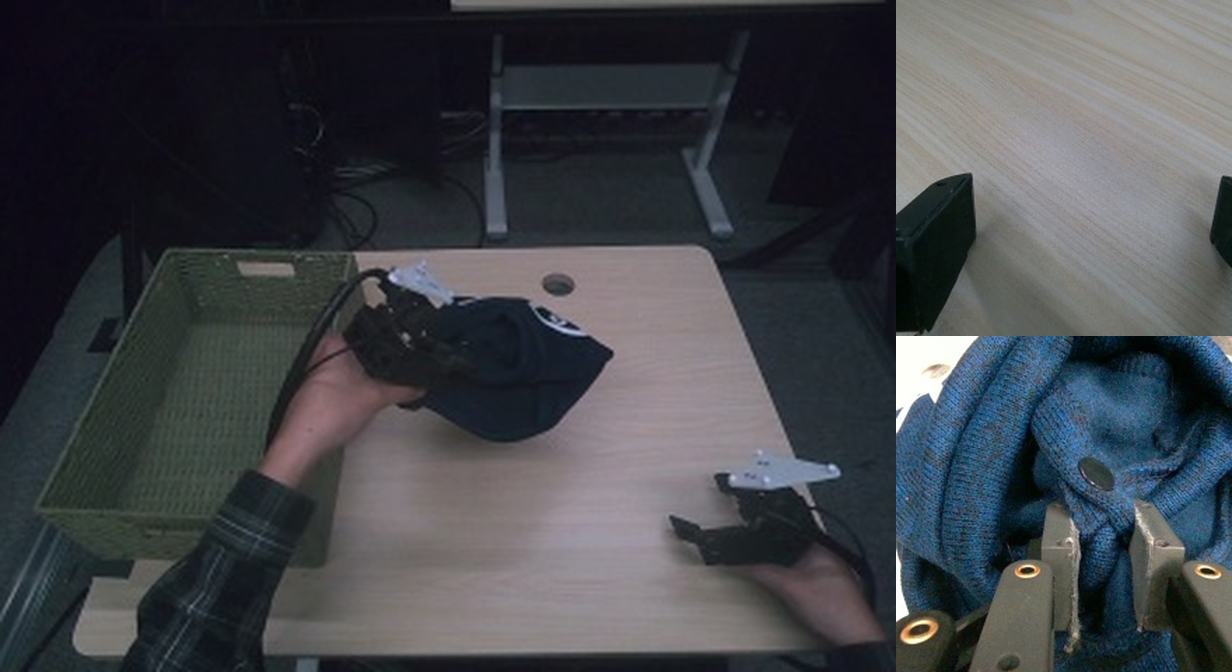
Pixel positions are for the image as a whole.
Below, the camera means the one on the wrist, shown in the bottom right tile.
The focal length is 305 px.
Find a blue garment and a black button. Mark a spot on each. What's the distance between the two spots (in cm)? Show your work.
Blue garment: at (1105, 546), depth ~ 9.4 cm
Black button: at (1095, 473), depth ~ 9.5 cm
Difference across the image ~ 2.3 cm
Depth difference = 9.5 - 9.4 = 0.1 cm
Straight-line distance = sqrt(difference across the image**2 + depth difference**2) = sqrt(2.3**2 + 0.1**2) = 2.3 cm
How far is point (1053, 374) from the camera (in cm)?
9.1
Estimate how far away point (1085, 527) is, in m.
0.093
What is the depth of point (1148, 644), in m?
0.091
